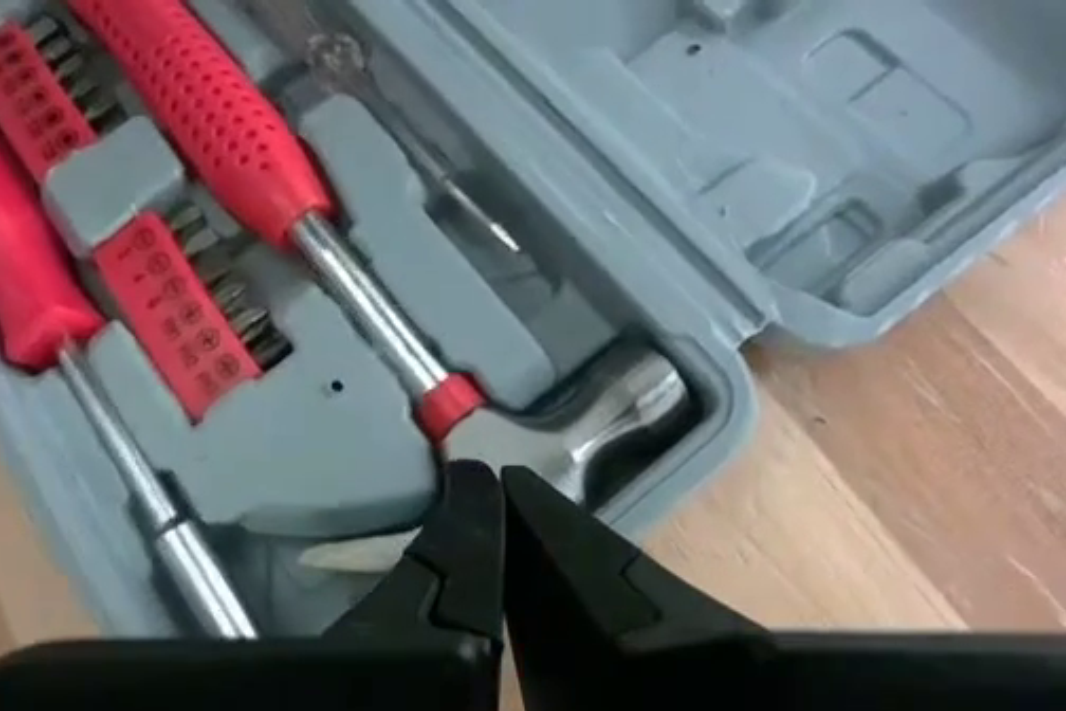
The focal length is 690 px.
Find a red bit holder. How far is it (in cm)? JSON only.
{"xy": [178, 324], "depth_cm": 14.0}
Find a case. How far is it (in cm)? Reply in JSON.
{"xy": [751, 161], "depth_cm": 14.7}
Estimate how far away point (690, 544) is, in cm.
13.8
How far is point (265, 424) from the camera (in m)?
0.13
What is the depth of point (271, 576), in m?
0.13
